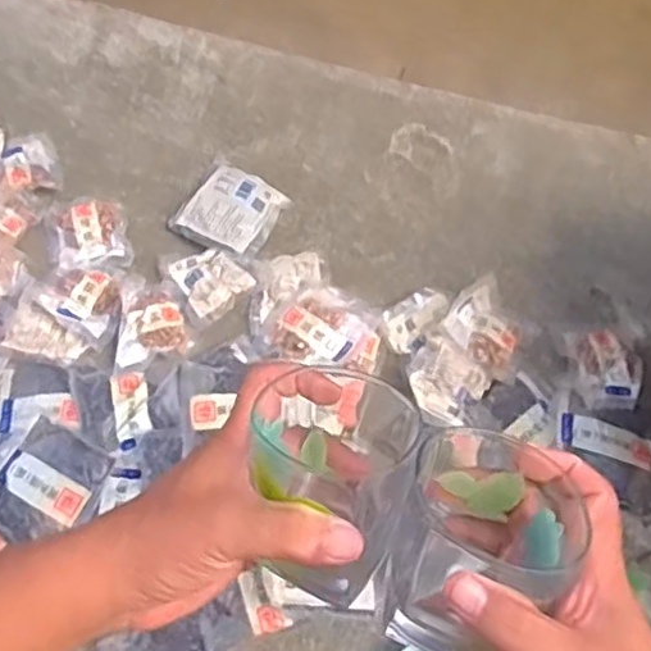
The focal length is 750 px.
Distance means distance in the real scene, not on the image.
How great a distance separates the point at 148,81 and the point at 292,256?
1.327ft

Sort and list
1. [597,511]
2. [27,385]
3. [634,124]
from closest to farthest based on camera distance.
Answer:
[597,511] → [27,385] → [634,124]

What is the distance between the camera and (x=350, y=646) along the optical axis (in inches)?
33.45

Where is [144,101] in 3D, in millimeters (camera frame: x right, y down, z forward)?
(-285, -351, 1130)

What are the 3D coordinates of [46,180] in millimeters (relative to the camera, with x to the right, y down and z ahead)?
(-402, -210, 1035)

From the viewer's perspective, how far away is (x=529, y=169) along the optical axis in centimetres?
111.8

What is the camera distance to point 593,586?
35.9cm

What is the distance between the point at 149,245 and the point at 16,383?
253 millimetres

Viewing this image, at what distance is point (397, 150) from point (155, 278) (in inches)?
16.36

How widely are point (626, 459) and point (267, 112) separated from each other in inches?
26.94

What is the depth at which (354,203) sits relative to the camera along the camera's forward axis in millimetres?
1075

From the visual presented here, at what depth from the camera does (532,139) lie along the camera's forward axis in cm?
114.4

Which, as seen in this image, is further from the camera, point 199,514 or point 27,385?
point 27,385

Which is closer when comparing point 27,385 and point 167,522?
point 167,522

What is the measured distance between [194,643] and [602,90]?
1539 millimetres

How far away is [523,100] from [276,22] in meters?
0.630

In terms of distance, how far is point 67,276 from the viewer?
97.3cm

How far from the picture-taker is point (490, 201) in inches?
42.85

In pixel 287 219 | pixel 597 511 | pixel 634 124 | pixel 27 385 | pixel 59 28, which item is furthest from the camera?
pixel 634 124

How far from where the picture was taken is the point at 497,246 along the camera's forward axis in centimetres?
105.8

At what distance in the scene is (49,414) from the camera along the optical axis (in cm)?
88.2

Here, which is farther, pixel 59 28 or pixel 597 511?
pixel 59 28

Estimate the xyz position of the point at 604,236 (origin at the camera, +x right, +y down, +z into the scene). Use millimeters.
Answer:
(386, -127, 1078)
